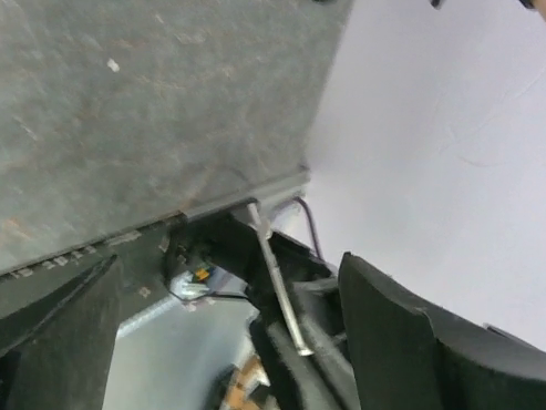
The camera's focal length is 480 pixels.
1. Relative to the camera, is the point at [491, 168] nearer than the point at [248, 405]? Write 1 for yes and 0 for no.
1
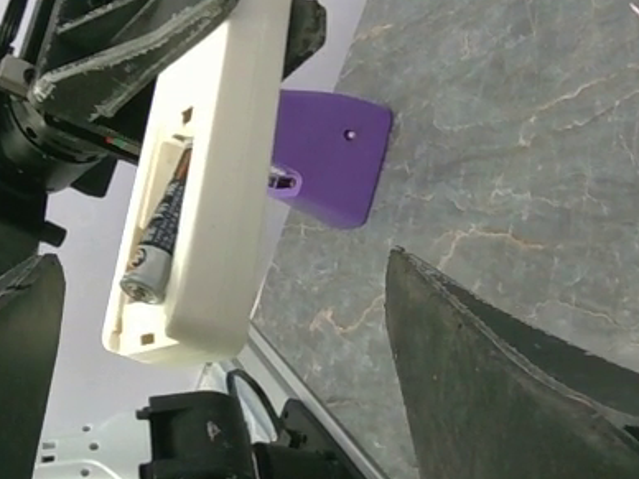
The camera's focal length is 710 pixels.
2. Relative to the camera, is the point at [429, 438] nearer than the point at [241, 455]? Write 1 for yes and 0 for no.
1
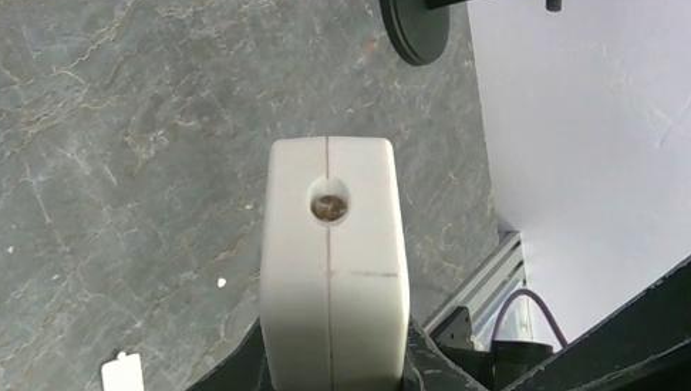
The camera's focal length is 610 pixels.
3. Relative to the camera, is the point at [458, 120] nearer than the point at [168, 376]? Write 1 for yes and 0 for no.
0
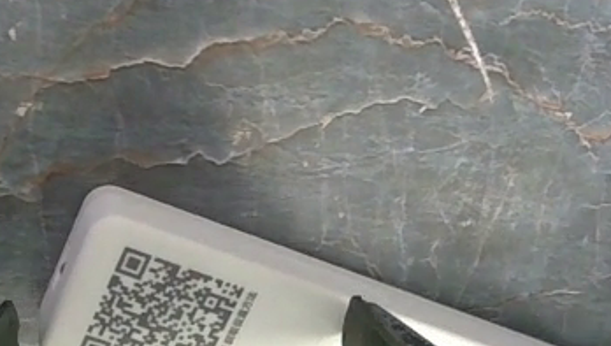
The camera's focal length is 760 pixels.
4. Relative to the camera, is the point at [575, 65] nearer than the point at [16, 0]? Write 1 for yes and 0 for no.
0
